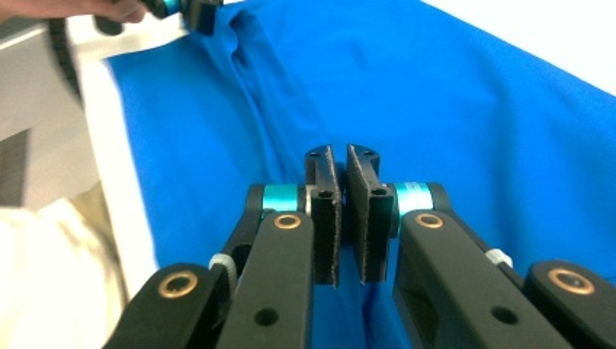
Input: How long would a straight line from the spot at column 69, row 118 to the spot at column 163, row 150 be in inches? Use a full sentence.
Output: The Euclidean distance from the spot at column 69, row 118 to the spot at column 163, row 150 measures 65.1 inches.
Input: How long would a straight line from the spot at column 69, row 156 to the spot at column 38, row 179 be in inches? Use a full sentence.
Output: The Euclidean distance from the spot at column 69, row 156 to the spot at column 38, row 179 measures 5.5 inches.
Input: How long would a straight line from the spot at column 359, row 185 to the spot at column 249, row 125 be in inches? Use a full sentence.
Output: The Euclidean distance from the spot at column 359, row 185 to the spot at column 249, row 125 measures 5.2 inches.
